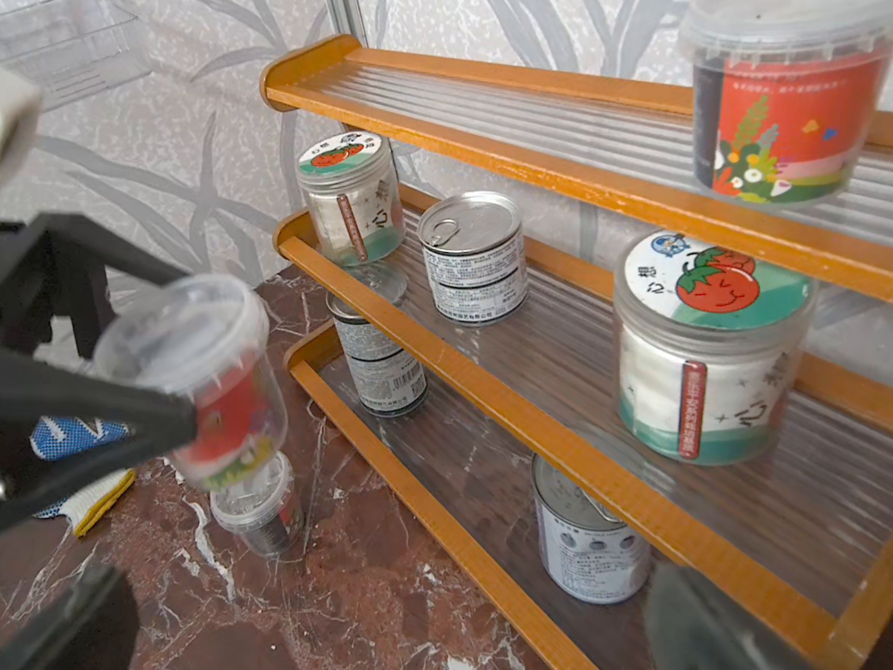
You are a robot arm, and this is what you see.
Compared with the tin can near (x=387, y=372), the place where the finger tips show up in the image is lower.
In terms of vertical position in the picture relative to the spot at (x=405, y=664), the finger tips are further up.
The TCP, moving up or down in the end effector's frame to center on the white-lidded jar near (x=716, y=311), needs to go 3.3 centimeters down.
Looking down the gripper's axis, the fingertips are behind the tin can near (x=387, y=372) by 34.8 centimeters.
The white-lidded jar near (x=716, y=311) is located 20.8 centimeters from the end effector's fingertips.
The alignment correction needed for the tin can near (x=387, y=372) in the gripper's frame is 0.5 centimeters to the left and 20.8 centimeters down.
